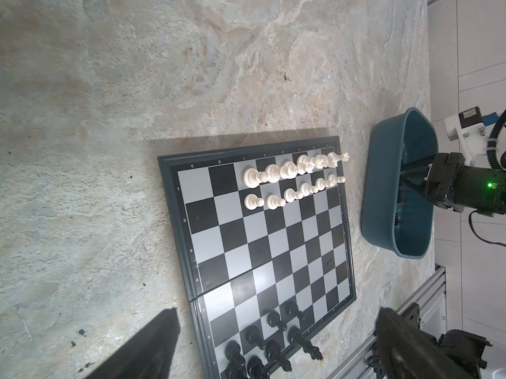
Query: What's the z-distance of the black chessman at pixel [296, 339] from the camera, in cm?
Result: 27.7 centimetres.
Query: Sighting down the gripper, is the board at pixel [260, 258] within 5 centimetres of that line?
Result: No.
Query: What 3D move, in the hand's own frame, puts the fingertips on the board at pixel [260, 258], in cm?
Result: 1.7 centimetres left, then 9.0 centimetres down, then 13.5 centimetres forward.
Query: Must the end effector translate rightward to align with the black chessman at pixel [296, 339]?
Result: Yes.
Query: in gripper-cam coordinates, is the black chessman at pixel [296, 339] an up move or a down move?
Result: Down.
